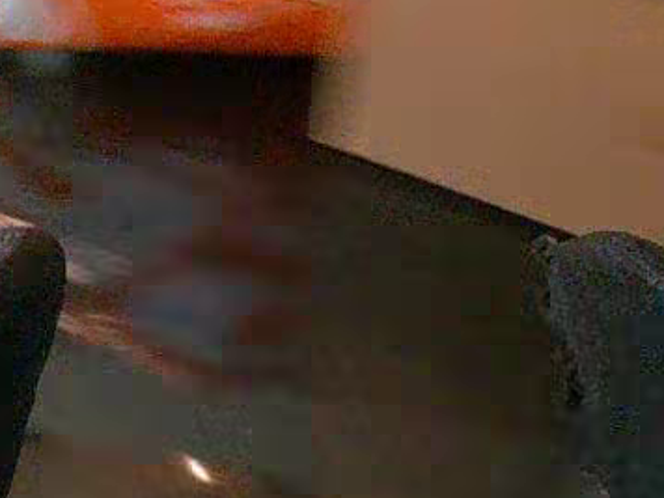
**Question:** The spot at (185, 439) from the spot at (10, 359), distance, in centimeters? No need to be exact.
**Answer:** Just about 20 cm.

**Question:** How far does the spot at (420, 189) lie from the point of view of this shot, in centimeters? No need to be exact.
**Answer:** Looks like 35 cm.

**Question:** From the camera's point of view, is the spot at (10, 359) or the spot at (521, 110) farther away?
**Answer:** I'd go with the spot at (521, 110).

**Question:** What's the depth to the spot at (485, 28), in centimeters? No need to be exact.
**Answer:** The spot at (485, 28) sits about 28 cm away.

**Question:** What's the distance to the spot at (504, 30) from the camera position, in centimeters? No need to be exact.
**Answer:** Roughly 28 cm from the viewpoint.

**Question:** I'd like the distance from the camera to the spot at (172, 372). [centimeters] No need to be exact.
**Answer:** It's 29 cm away.

